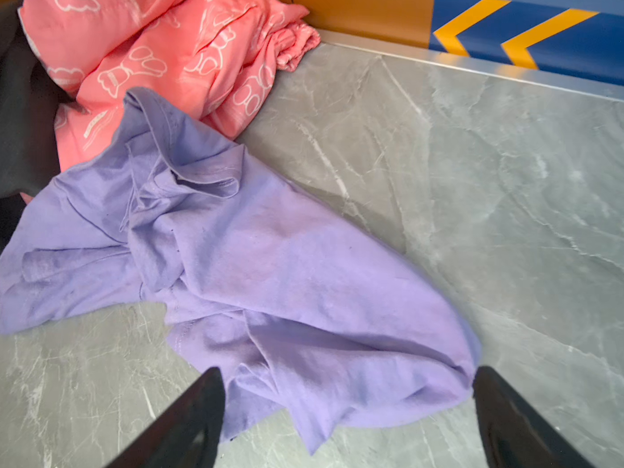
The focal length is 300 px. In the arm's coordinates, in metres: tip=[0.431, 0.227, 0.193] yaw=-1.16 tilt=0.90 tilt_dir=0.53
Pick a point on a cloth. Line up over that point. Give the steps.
Cloth: pixel (330, 335)
Going straight down, the gripper lands at: (373, 366)
Error right in the image: about -0.036 m
Error up in the image: about 0.021 m
Image right, in the arm's axes = (cos(yaw), sin(yaw)) = (cos(-1.16), sin(-1.16)) = (0.399, -0.917)
Image up, in the arm's axes = (-sin(yaw), cos(yaw)) = (0.917, 0.399)
Move = error right * image right + error up * image up = -0.036 * (0.399, -0.917) + 0.021 * (0.917, 0.399) = (0.005, 0.041) m
Target = tip + move = (0.431, 0.227) + (0.005, 0.041) = (0.436, 0.268) m
Length of the move = sqrt(0.005^2 + 0.041^2) = 0.041 m
Lined up already (within 0.02 m)? 0.041 >= 0.02, so no
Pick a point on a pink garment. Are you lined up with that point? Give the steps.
Pink garment: pixel (194, 34)
Going straight down, the gripper lands at: (373, 366)
Error right in the image: about -0.192 m
Error up in the image: about 0.323 m
Image right, in the arm's axes = (cos(yaw), sin(yaw)) = (cos(-1.16), sin(-1.16)) = (0.399, -0.917)
Image up, in the arm's axes = (-sin(yaw), cos(yaw)) = (0.917, 0.399)
Move = error right * image right + error up * image up = -0.192 * (0.399, -0.917) + 0.323 * (0.917, 0.399) = (0.220, 0.305) m
Target = tip + move = (0.431, 0.227) + (0.220, 0.305) = (0.651, 0.532) m
Length of the move = sqrt(0.220^2 + 0.305^2) = 0.376 m
Lined up (within 0.02 m)? 0.376 >= 0.02, so no
